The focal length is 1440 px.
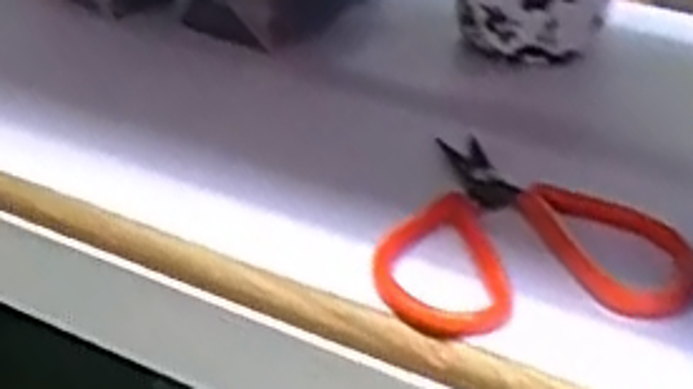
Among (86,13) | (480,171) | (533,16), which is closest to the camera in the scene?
(480,171)

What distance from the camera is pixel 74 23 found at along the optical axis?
64.6cm

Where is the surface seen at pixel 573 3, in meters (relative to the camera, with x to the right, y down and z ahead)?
(0.092, -0.077, 0.579)

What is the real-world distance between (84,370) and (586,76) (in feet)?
1.243

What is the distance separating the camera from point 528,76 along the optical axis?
1.952 feet

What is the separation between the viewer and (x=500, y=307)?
42.0 centimetres

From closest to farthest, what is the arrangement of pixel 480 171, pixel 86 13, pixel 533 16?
pixel 480 171 < pixel 533 16 < pixel 86 13

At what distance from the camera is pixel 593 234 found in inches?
20.51

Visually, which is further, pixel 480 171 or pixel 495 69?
pixel 495 69

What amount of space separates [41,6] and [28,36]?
0.019 meters

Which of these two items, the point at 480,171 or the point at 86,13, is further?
the point at 86,13

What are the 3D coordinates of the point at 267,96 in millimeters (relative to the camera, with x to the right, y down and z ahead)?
(-34, -42, 612)

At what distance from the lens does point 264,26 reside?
23.89 inches

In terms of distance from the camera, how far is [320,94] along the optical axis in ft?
1.955

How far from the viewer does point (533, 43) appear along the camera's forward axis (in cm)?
58.6

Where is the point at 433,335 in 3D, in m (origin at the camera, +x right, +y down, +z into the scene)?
(0.025, 0.041, 0.420)

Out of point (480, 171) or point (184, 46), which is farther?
point (184, 46)

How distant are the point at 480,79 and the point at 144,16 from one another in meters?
0.156

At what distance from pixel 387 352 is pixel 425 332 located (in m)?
0.014

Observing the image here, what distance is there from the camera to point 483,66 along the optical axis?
1.959 ft

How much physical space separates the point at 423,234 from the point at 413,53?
0.481 ft

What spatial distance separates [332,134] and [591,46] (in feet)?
0.374

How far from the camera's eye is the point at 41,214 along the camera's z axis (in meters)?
0.486
